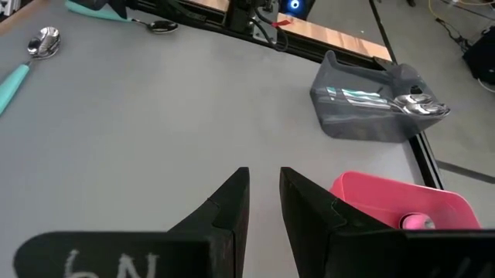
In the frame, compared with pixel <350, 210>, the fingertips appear higher.
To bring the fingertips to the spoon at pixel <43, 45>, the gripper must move 31.1 cm left, 5.2 cm up and 29.4 cm forward.
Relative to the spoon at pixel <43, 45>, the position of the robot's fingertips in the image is lower.
